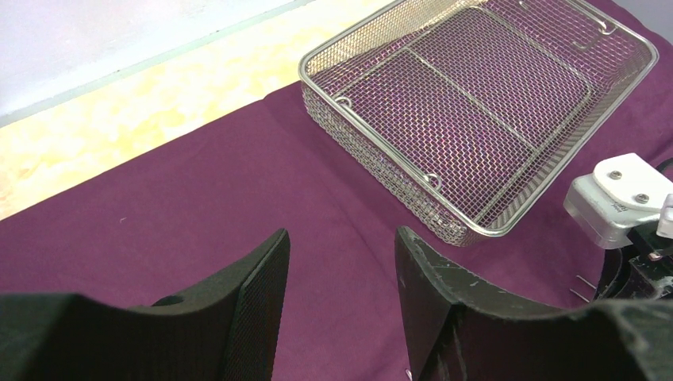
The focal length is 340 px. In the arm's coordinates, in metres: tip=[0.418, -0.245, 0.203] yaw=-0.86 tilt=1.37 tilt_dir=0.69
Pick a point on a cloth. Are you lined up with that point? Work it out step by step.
Cloth: pixel (134, 234)
Going straight down, the gripper lands at: (329, 307)
Gap right in the picture ≈ -0.184 m
Gap up in the picture ≈ 0.061 m
Picture right, in the arm's axes = (cos(yaw), sin(yaw)) = (cos(-0.86), sin(-0.86)) = (0.652, -0.758)
Picture up, in the arm's axes = (-sin(yaw), cos(yaw)) = (0.758, 0.652)
Move = gap right × picture right + gap up × picture up = -0.184 × (0.652, -0.758) + 0.061 × (0.758, 0.652) = (-0.074, 0.179) m
Goal = tip + move = (0.418, -0.245) + (-0.074, 0.179) = (0.344, -0.066) m
Distance to move = √((-0.074)² + 0.179²) = 0.194 m
Lined up (within 0.02 m)? 0.194 ≥ 0.02, so no
